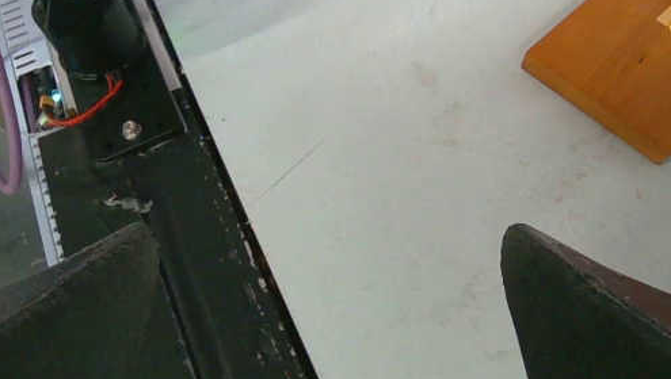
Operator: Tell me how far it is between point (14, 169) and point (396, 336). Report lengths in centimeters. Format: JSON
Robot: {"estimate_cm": 30.0}
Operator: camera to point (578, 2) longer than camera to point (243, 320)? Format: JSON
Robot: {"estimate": true}
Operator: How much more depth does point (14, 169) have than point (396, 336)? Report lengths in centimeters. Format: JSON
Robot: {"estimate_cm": 6.4}
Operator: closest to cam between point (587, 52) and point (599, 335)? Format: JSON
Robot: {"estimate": "point (599, 335)"}
